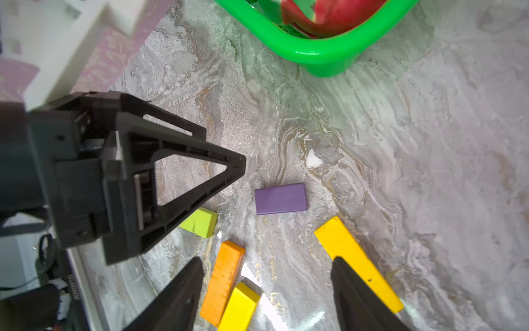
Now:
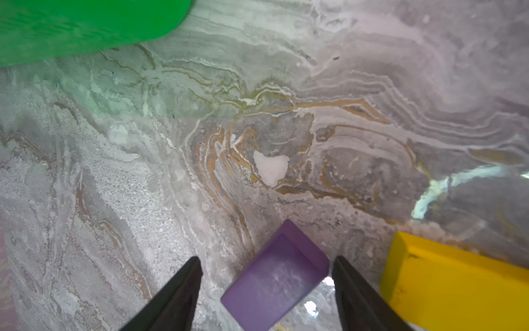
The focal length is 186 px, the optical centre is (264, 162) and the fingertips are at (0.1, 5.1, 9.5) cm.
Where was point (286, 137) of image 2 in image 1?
[328, 155]
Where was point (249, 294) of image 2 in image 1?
[269, 196]
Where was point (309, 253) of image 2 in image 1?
[305, 199]
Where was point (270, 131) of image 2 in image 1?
[324, 147]
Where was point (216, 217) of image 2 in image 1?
[273, 159]
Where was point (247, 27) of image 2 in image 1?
[346, 104]
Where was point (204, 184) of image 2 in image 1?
[279, 142]
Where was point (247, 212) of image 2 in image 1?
[289, 168]
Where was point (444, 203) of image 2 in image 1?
[361, 219]
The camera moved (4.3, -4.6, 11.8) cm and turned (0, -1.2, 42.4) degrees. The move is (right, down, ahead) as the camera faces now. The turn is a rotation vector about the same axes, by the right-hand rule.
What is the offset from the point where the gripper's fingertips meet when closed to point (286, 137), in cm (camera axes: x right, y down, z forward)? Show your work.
In image 1: (328, 155)
Lens distortion: small
Corrected for the turn = (328, 155) rotated by (0, 1.2, -42.4) degrees = (310, 112)
Parallax in y = 112 − 137 = -25 px
Pixels from centre = 112 − 162 = -50 px
Depth = (focal length × move down − pixels from centre × move ahead) ÷ parallax = (186 × (-4.6) − (-50) × 11.8) ÷ (-25) = (-855.6 − (-590)) ÷ (-25) = -265.6 ÷ (-25) = 10.6 cm
Right of the camera = (x − centre x) × depth ÷ focal length = (286 − 264) × 10.6 ÷ 186 = 1.3 cm
Down from the camera = (y − centre y) × depth ÷ focal length = (137 − 162) × 10.6 ÷ 186 = -1.4 cm
From the fingertips = (right, down, depth) − fingertips = (1.3, -1.4, 10.6) − (0.1, 5.1, 9.5) = (1.2, -6.5, 1.1) cm
Between the fingers? no
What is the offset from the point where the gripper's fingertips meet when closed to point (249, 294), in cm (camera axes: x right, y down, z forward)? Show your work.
In image 1: (269, 196)
Lens distortion: small
Corrected for the turn = (269, 196) rotated by (0, 1.2, -42.4) degrees = (294, 182)
Parallax in y = 182 − 294 = -112 px
Pixels from centre = 182 − 162 = 20 px
Depth = (focal length × move down − pixels from centre × move ahead) ÷ parallax = (186 × (-4.6) − 20 × 11.8) ÷ (-112) = (-855.6 − 236) ÷ (-112) = -1091.6 ÷ (-112) = 9.7 cm
Right of the camera ≈ -0.8 cm
Down from the camera ≈ 6.5 cm
From the fingertips = (right, down, depth) − fingertips = (-0.8, 6.5, 9.7) − (0.1, 5.1, 9.5) = (-0.9, 1.4, 0.2) cm
Between the fingers? maybe
